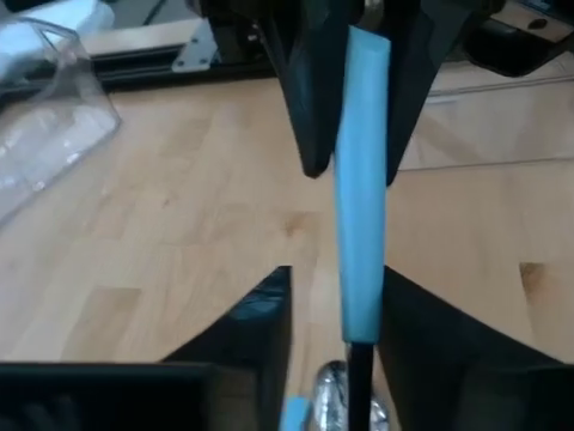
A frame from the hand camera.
Could you estimate how far pixel 114,162 is from the camera (inches)? Roughly is fine.
~17in
Which has more distance from the camera: pixel 99,125 or the light blue handle at 365,180?
pixel 99,125
Depth to pixel 443,183, please. (Unit: inches) Roughly is fine.
~13in
Depth to pixel 239,331, please. (Unit: inches) Roughly is fine.
~3in
depth of pixel 232,32
(Unit: inches) Roughly is fine.
~18in
Estimate how far the light blue handle at 365,180 lies from pixel 313,271 in the physical scene. (Unit: inches) Roughly is fine.
~8in
